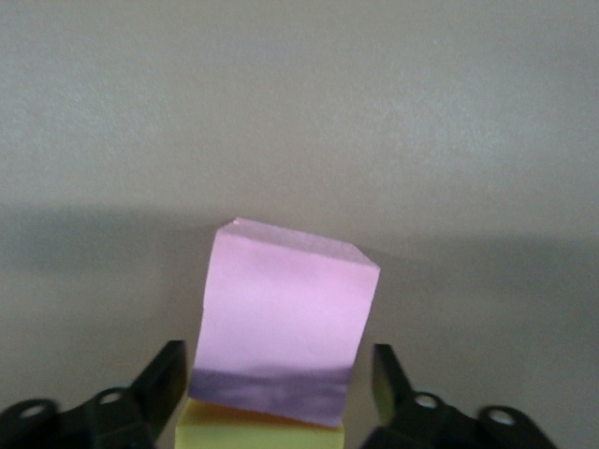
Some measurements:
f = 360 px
Q: TCP to the yellow block at (263, 432), side/vertical/depth components, in centimetres? Use a full sentence.
A: From the current fingertip position, the yellow block at (263, 432) is reached by moving 0.4 cm to the left, 1.0 cm down and 3.3 cm back.
